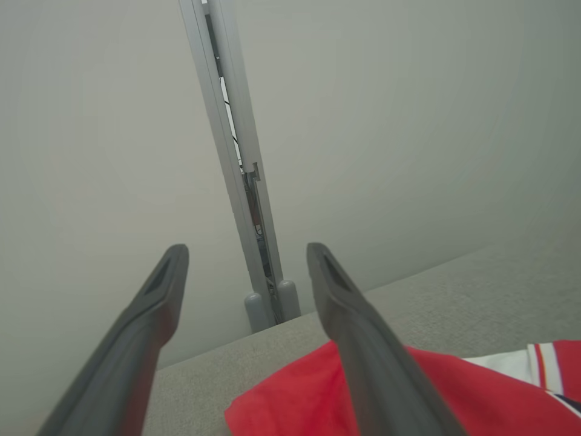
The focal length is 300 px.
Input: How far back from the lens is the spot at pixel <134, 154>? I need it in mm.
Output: About 435 mm from the camera.
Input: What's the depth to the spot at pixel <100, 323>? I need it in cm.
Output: Its depth is about 49.6 cm.
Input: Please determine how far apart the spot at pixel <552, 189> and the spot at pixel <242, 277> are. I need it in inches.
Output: ~30.7 in
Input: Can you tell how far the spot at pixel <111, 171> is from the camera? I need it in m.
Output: About 0.430 m.
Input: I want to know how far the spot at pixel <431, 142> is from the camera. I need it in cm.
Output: 62.1 cm or so.
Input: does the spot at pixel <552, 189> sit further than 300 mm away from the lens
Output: yes
